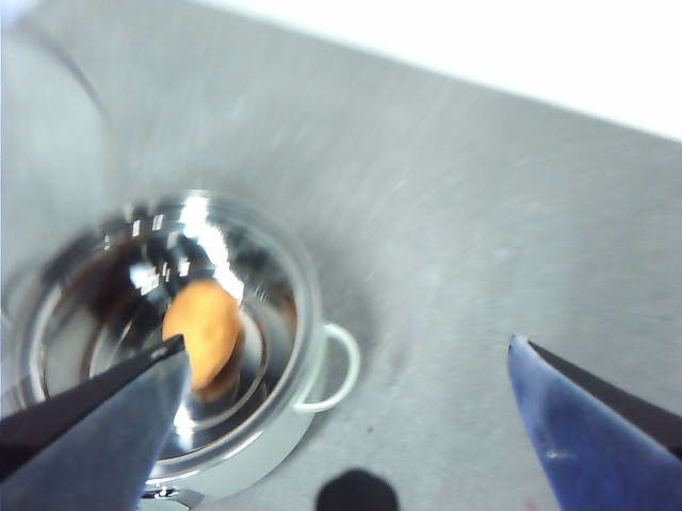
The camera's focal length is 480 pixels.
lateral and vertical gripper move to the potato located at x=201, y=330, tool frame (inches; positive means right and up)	(-4.8, -5.3)
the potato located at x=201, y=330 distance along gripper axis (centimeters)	23.8
